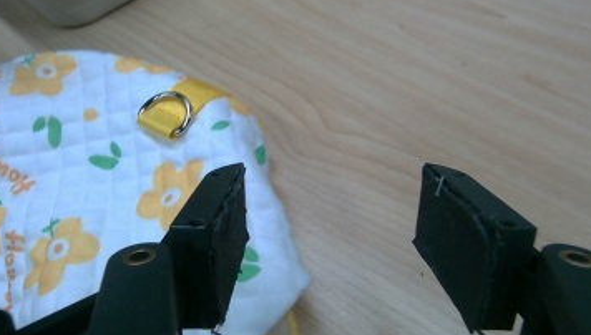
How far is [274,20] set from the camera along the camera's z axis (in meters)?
0.283

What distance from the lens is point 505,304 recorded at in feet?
0.224

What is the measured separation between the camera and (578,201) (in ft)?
0.563

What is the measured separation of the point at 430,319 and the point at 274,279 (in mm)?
75

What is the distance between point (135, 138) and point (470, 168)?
0.541 feet

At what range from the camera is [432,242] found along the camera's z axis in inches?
3.35

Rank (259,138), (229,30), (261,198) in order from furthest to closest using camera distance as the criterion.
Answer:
1. (229,30)
2. (259,138)
3. (261,198)

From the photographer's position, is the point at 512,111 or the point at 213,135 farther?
the point at 512,111

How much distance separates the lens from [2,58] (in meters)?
0.291

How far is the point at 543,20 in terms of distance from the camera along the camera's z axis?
0.251 meters

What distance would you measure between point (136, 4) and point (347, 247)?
0.288 m

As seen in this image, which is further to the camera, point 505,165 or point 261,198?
point 505,165

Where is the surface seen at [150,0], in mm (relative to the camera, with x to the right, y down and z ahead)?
(-129, -148, 320)

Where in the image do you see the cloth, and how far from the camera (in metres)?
(58, 174), 0.154 metres

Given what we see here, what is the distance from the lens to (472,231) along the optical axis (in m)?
0.071

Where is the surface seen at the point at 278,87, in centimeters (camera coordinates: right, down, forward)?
(-1.1, -5.3, 23.9)

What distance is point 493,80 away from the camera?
0.223 meters

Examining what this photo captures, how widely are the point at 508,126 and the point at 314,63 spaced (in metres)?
0.127
